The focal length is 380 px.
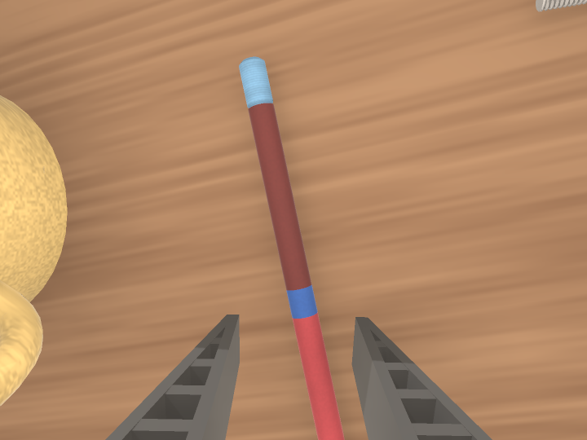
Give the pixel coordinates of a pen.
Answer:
(290, 248)

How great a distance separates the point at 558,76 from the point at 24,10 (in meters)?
0.167

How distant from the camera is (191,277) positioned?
124 mm

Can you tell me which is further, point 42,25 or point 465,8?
point 42,25

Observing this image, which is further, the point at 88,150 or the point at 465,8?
the point at 88,150

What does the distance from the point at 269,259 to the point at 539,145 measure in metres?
0.081

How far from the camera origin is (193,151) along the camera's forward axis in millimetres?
121

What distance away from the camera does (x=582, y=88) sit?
0.328 feet

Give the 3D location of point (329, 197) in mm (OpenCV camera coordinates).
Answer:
(11, -7, 114)

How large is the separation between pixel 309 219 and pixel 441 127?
1.79 inches

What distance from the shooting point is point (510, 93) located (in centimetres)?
10.3

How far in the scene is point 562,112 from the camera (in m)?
0.101

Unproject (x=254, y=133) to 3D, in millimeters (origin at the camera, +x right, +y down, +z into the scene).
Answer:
(-11, -25, 110)

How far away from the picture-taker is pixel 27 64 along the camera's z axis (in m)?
0.131

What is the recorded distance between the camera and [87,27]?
12.6 centimetres

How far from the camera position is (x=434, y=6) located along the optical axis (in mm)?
106

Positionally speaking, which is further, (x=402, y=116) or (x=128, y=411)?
(x=128, y=411)

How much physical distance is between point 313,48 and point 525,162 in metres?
0.067
